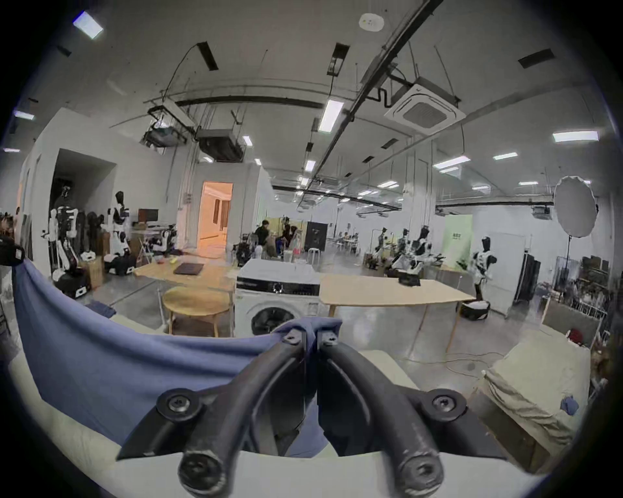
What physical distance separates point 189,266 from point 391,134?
7534 mm

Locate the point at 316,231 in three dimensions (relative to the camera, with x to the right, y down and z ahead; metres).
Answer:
(0.203, -0.694, 7.290)

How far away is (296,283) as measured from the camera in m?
1.22

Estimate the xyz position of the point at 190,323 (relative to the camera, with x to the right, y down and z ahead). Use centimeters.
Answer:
(-136.2, 83.5, 168.7)

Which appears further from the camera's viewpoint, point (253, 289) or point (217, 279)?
point (217, 279)

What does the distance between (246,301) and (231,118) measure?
294.53 inches

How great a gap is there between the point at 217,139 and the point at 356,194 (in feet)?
20.23

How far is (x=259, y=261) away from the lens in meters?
1.64

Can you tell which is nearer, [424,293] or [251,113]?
[424,293]

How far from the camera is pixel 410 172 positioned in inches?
226.38

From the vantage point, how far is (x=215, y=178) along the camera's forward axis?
5397 millimetres

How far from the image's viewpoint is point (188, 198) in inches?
201.29

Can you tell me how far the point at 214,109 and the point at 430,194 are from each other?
8.14 meters

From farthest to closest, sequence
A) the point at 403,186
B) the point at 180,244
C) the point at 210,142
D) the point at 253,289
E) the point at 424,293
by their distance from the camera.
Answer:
1. the point at 403,186
2. the point at 180,244
3. the point at 210,142
4. the point at 424,293
5. the point at 253,289

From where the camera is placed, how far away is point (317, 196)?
25.645ft

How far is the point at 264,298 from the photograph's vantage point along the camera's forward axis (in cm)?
118.5

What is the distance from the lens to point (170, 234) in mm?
2929

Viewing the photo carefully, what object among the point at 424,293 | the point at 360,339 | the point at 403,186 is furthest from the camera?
the point at 403,186

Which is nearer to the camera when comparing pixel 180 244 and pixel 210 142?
pixel 210 142

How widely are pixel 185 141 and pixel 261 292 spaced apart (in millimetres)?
5968

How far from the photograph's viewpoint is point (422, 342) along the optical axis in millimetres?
1896

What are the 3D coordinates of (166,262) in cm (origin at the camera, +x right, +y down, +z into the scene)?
(-140.6, 13.3, 143.8)

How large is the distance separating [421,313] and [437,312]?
15.97 inches
